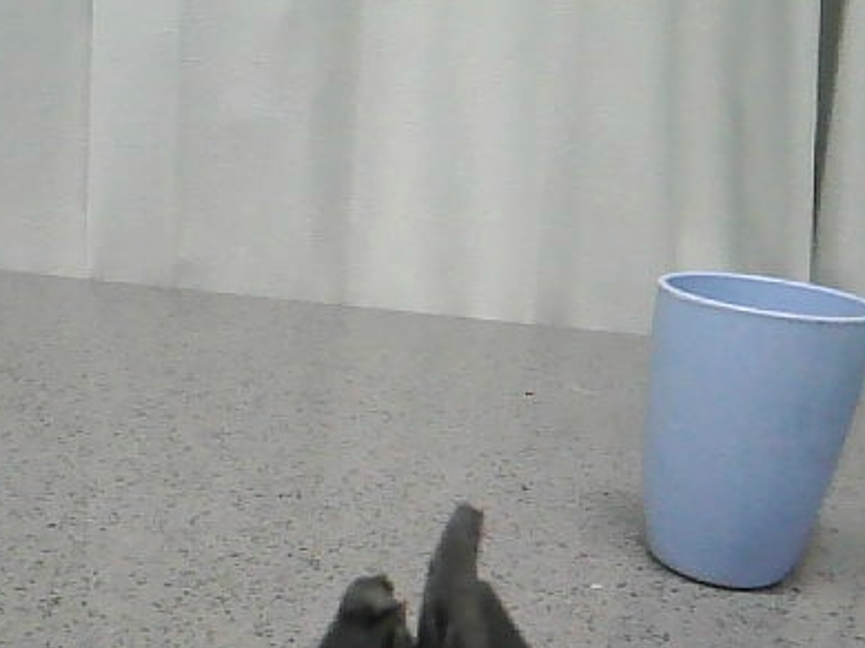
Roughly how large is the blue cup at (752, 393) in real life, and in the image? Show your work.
True size ≈ 12.3 cm
Edges: (715, 584), (776, 277)
Size in pixels = √((776 - 715)² + (584 - 277)²) = 313 px
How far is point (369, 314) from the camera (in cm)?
78.6
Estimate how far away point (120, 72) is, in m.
0.740
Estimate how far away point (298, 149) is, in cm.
76.2
